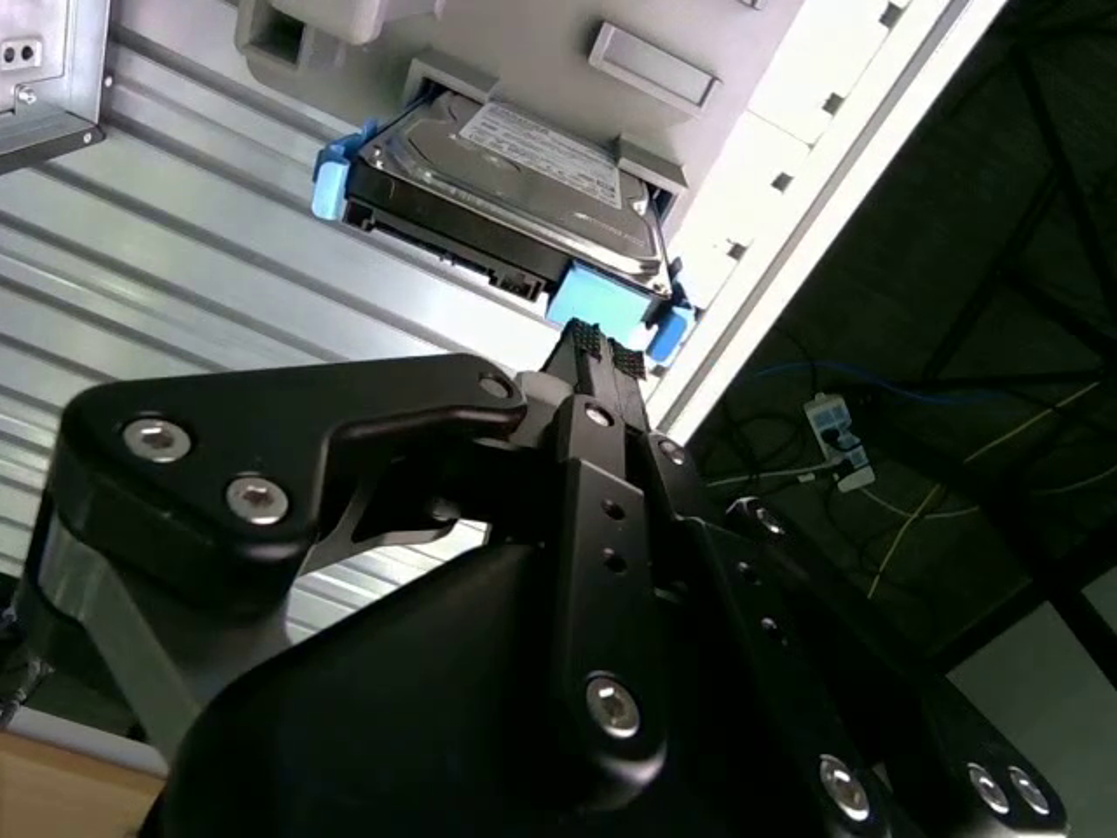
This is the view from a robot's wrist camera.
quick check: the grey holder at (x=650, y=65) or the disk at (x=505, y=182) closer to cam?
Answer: disk
